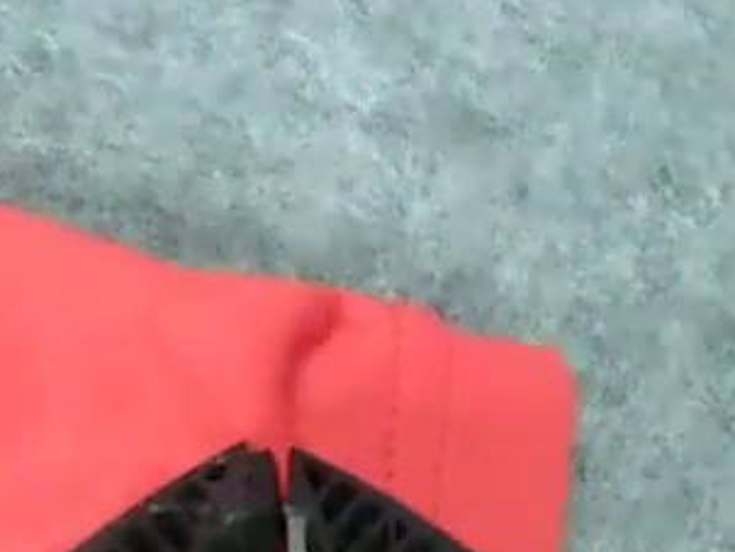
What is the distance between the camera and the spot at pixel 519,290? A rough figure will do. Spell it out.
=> seven inches
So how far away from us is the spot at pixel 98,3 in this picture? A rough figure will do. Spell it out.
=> six inches
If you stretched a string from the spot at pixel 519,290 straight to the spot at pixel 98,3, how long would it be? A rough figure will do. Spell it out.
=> three inches
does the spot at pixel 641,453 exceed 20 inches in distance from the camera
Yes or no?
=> no
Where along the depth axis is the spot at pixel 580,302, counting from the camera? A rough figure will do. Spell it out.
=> seven inches
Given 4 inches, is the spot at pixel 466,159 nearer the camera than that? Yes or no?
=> no
